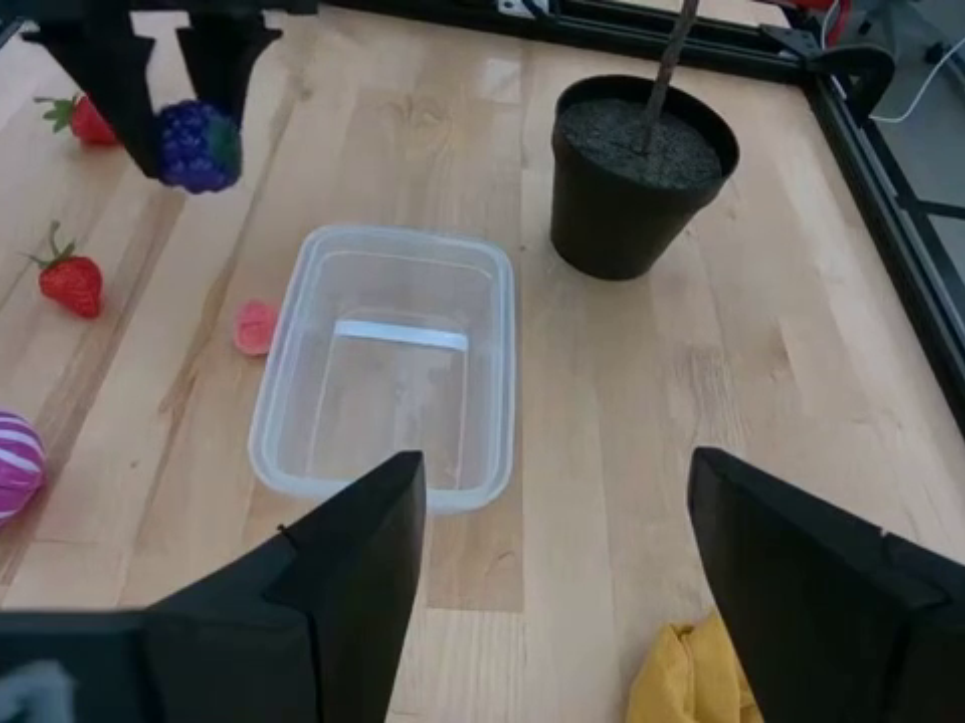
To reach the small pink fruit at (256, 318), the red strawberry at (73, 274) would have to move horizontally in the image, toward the right.
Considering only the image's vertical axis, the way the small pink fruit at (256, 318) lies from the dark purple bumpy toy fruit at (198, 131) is down.
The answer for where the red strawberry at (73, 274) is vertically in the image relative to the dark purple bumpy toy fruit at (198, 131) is down.
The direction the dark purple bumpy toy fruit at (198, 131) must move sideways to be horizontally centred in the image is right.
